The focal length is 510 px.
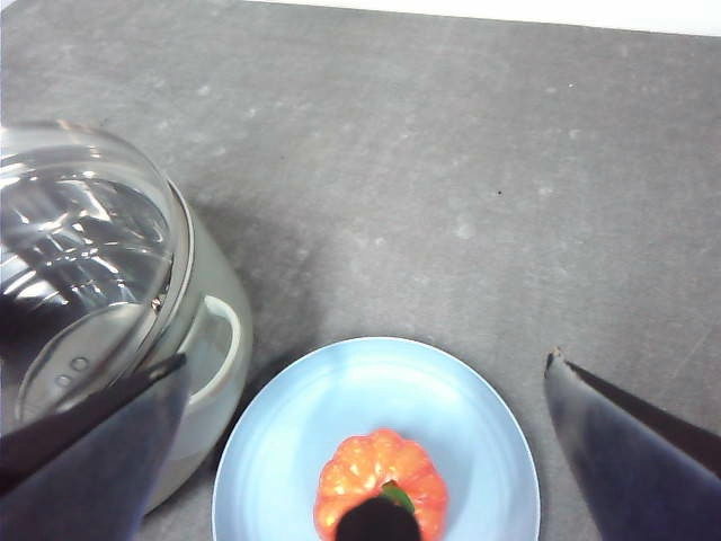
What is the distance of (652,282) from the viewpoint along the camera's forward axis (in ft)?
1.306

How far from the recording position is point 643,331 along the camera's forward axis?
0.376 metres

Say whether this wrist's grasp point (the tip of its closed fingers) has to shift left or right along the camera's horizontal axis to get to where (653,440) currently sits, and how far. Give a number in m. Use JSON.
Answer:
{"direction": "right", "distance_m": 0.050}

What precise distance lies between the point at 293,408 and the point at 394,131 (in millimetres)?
305

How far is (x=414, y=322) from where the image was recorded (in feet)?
1.312

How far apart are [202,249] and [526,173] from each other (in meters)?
0.310

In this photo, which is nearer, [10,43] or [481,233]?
[481,233]

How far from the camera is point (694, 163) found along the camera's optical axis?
0.462 meters

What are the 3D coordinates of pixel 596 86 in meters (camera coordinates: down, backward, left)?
(-0.192, -0.536, -0.238)

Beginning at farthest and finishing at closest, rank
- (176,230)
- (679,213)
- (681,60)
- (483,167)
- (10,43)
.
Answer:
(10,43), (681,60), (483,167), (679,213), (176,230)

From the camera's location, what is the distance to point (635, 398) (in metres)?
0.105

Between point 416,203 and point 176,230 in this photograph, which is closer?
point 176,230

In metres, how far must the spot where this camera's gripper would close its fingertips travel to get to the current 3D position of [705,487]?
0.077

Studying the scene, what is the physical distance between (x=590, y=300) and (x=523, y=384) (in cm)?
9.1

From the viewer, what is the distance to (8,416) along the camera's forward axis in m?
0.364

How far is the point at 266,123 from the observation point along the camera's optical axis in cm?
55.7

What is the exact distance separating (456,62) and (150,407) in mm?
567

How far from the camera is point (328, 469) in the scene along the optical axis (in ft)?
0.955

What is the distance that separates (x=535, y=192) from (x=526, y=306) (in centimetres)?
12.2

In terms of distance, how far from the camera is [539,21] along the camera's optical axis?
61.5 centimetres

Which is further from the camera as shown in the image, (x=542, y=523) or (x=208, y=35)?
(x=208, y=35)

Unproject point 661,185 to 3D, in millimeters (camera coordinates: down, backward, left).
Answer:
(-74, -452, -259)

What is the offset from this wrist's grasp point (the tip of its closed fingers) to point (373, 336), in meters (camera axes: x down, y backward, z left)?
(0.027, -0.263, -0.003)

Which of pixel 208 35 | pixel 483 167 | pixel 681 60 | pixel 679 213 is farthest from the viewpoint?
pixel 208 35

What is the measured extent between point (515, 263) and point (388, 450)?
0.667 feet

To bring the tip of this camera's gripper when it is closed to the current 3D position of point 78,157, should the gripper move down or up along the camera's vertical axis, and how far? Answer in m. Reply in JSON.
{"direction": "up", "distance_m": 0.101}

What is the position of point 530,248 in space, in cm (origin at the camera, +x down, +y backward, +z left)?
(-1.7, -42.8, -13.5)
